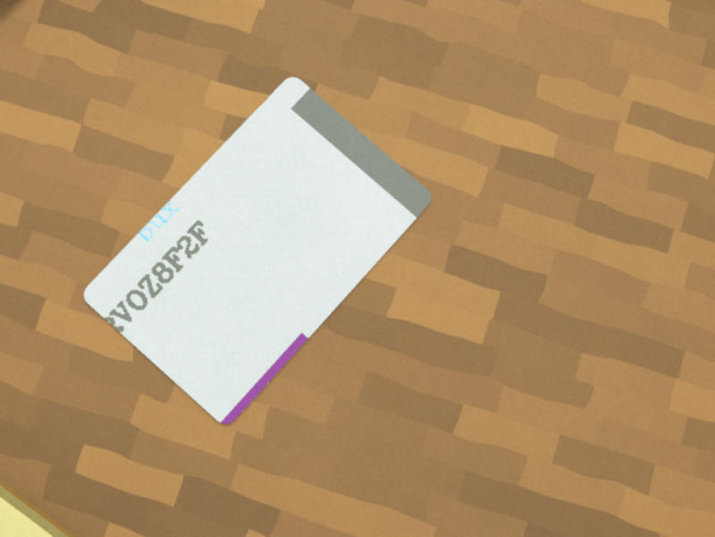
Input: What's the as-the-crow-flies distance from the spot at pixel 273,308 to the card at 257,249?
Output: ~1.7 centimeters
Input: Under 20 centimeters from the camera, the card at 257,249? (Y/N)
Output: N
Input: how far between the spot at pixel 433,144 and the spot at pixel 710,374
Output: ~10.0 centimeters
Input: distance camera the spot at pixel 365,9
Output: ~33.1 centimeters
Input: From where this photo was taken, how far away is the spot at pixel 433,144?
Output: ~32.4 centimeters
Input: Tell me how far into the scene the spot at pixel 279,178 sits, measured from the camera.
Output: ~31.8 centimeters
